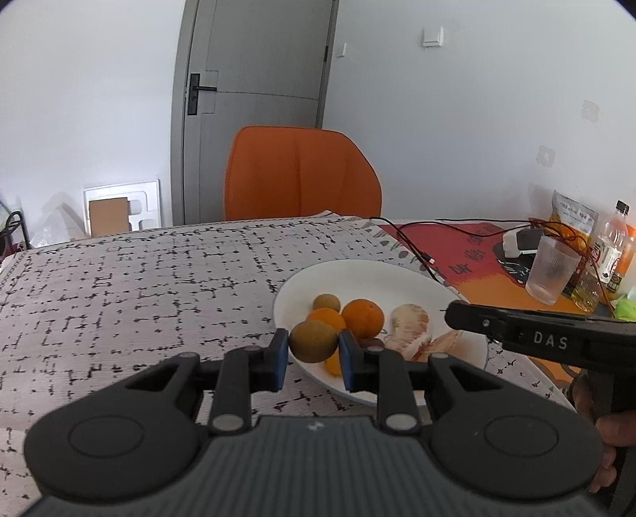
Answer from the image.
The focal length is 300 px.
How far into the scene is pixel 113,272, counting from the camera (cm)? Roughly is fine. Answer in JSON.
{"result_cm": 32}

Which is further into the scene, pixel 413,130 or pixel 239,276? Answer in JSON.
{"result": "pixel 413,130"}

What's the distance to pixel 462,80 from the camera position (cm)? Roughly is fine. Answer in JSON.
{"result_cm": 78}

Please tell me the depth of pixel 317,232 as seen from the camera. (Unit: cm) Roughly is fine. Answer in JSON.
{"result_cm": 50}

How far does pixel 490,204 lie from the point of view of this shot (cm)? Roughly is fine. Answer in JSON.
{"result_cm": 81}

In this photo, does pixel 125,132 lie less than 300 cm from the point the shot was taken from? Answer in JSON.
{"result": true}

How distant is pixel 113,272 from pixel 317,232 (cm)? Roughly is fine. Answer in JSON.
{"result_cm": 33}

